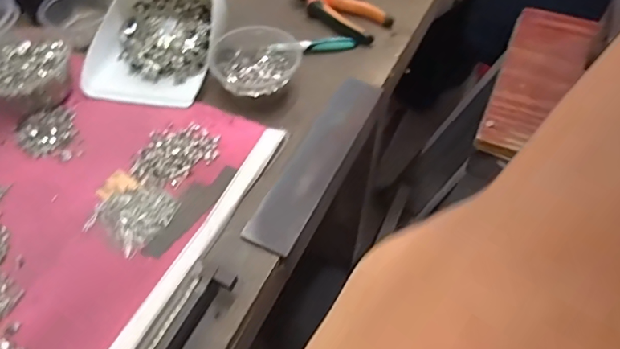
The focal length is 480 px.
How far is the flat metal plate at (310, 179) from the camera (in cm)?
51.5
